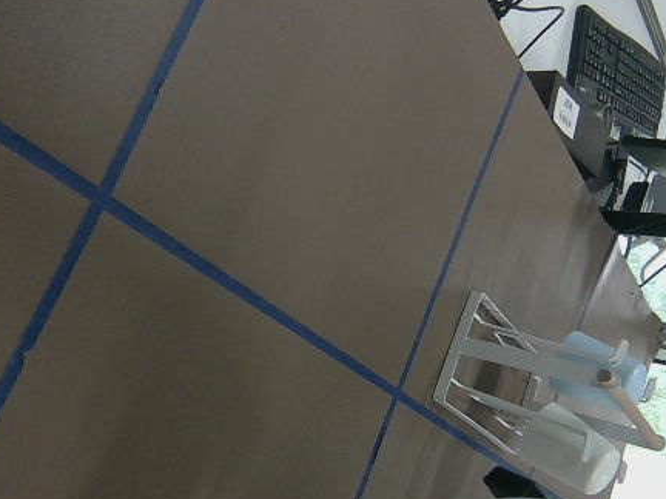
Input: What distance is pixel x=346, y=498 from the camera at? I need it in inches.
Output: Looks like 26.5 in.
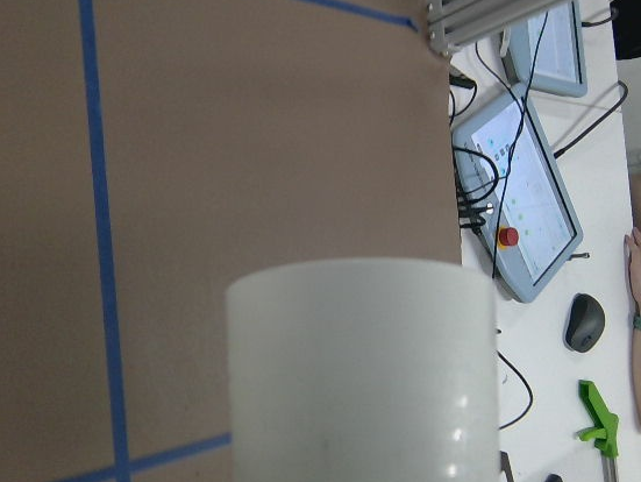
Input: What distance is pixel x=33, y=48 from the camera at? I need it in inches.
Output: Looks like 14.5 in.
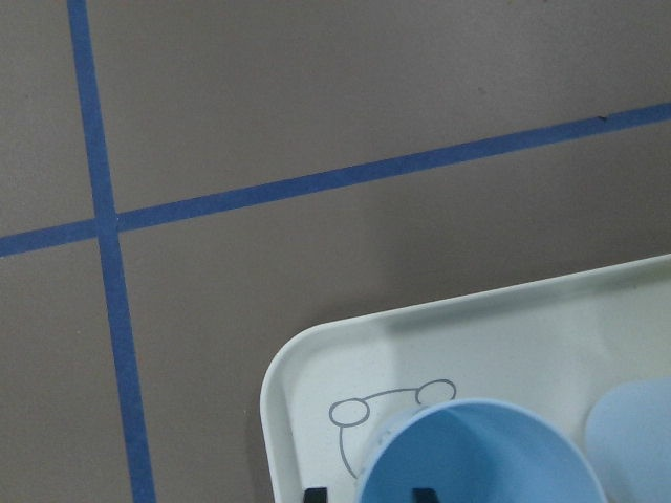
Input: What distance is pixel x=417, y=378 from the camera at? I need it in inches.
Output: Looks like 9.0 in.
